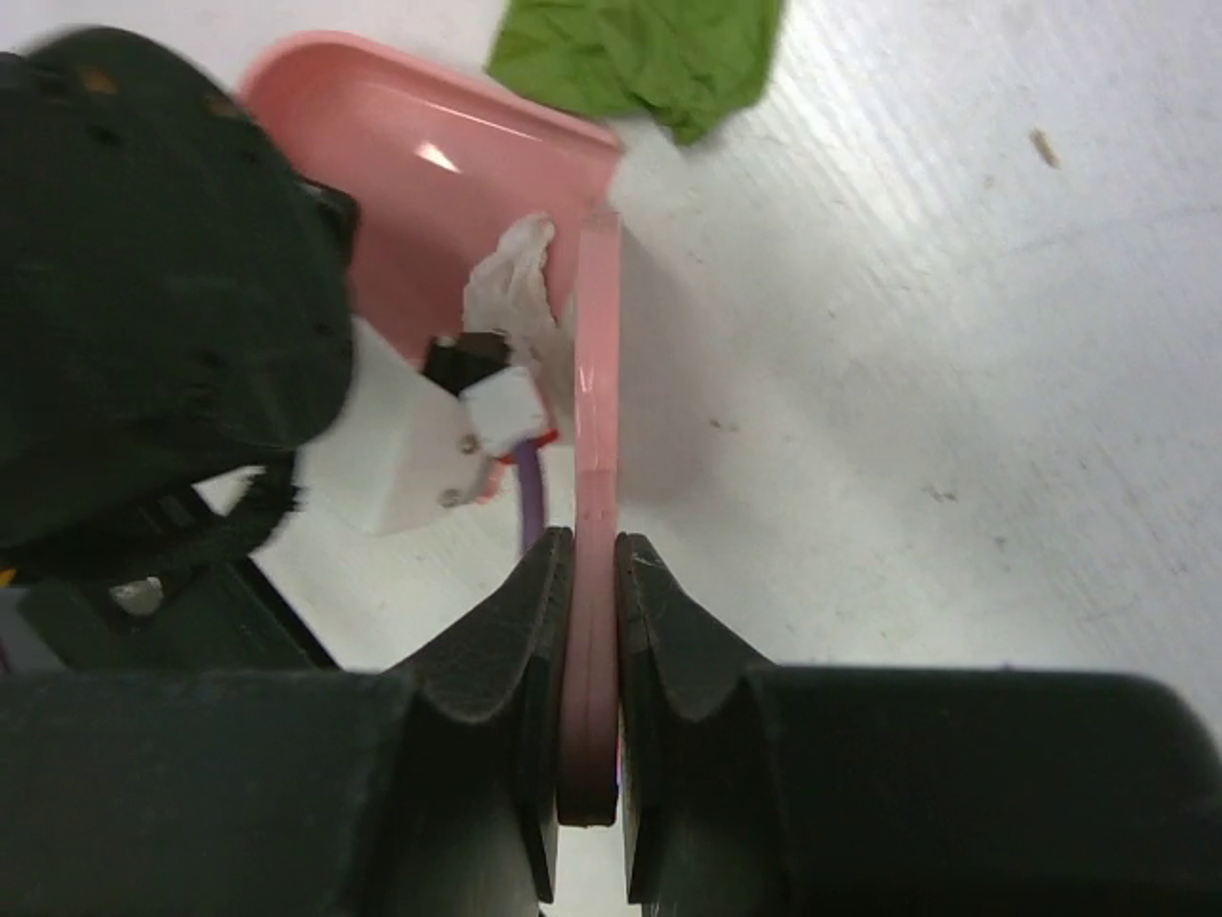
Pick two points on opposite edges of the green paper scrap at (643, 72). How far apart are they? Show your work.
Actual size ≈ 9.2 cm
Edges: (489, 72), (768, 72)
Size in pixels = 768 - 489 = 279 px
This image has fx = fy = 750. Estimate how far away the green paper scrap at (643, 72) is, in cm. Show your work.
Depth = focal length × actual size / size in pixels = 750 × 9.2 / 279 = 24.7 cm
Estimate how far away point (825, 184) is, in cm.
24.2
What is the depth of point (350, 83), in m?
0.268
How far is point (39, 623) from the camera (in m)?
0.390
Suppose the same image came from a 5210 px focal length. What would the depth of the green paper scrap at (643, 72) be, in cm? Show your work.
Depth = focal length × actual size / size in pixels = 5210 × 9.2 / 279 = 171.8 cm
